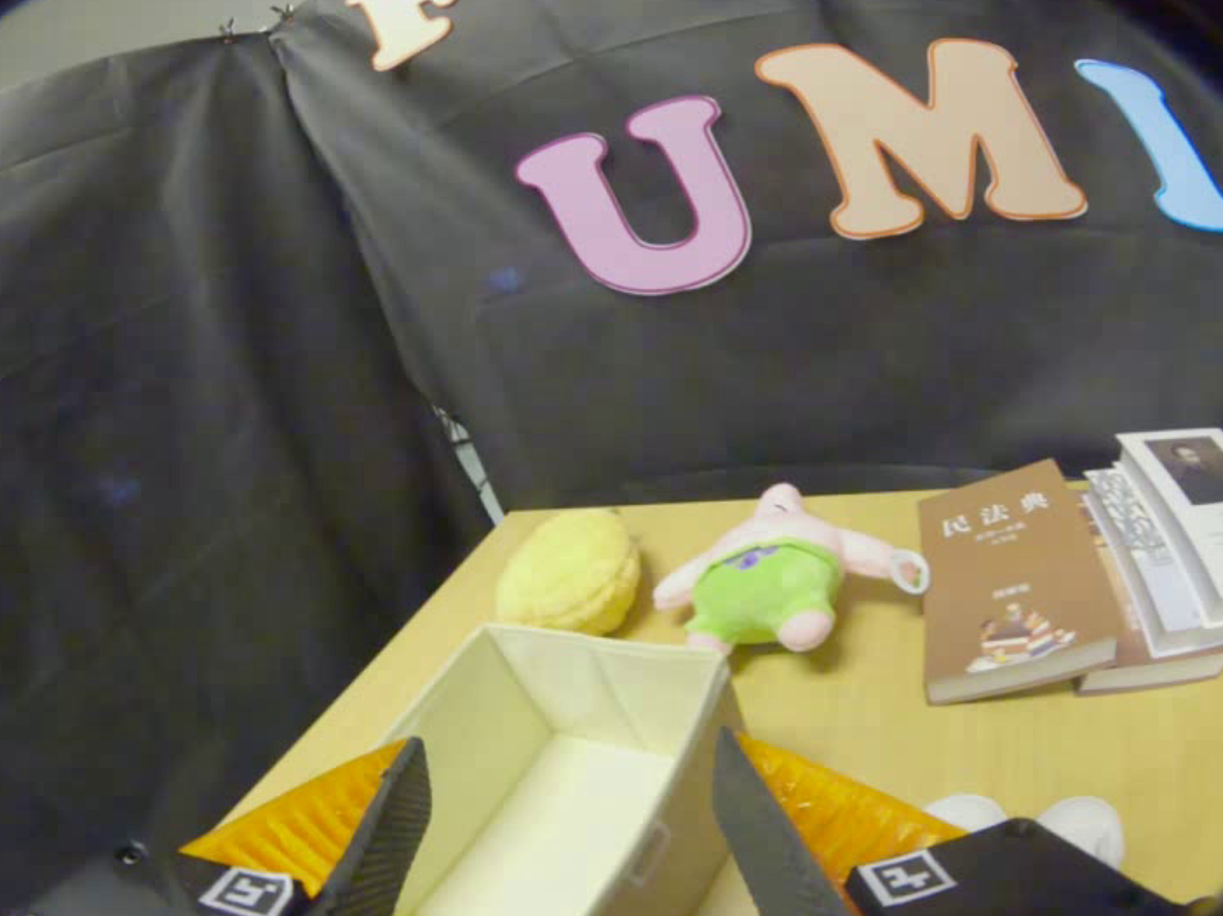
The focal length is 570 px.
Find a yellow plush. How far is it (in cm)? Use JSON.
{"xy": [570, 575], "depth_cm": 58.5}
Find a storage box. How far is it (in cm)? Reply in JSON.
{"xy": [561, 815], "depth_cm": 40.2}
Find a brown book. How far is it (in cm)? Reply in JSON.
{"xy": [1013, 580], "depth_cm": 37.1}
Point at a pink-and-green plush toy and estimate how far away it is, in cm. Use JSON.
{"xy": [777, 580], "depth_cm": 44.1}
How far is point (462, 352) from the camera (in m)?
0.918
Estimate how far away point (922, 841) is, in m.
0.075
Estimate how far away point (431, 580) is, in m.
1.011
